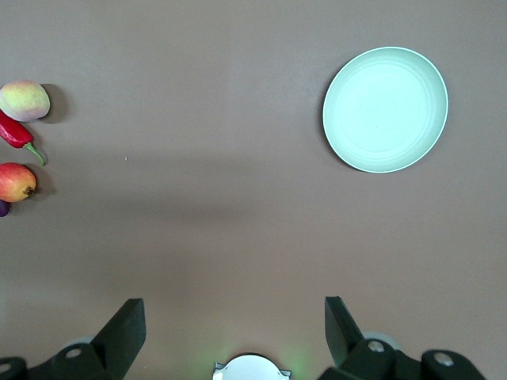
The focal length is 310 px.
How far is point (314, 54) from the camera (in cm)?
56.5
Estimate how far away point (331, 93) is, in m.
0.568
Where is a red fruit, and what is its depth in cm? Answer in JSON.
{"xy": [18, 182], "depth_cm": 60.7}
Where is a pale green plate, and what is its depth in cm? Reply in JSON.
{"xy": [386, 103], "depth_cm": 57.5}
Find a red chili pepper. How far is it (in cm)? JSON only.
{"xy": [14, 134], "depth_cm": 60.2}
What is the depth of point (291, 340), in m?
0.713
